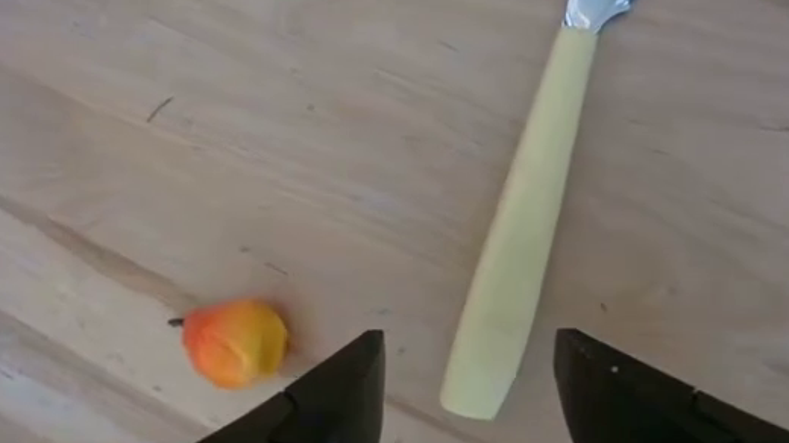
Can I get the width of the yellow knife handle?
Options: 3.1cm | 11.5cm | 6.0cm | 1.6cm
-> 1.6cm
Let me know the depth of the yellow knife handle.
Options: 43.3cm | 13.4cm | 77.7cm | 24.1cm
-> 13.4cm
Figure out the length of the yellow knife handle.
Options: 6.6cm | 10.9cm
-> 10.9cm
